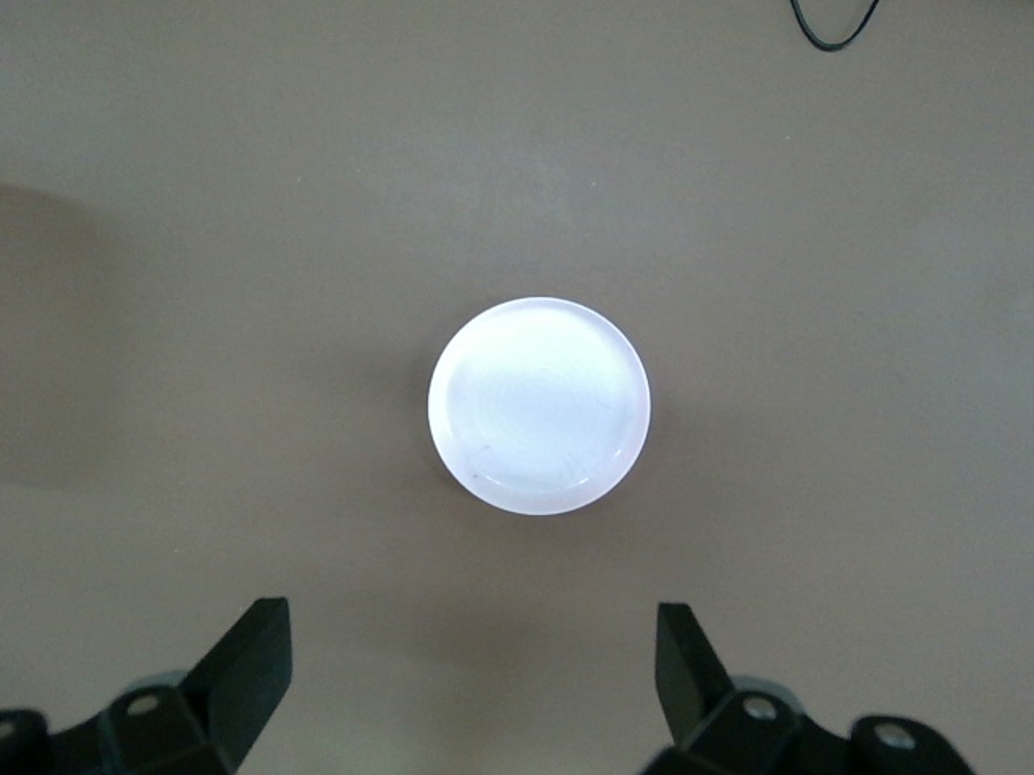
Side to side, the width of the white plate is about 18.5 cm.
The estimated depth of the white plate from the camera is 53.4 cm.
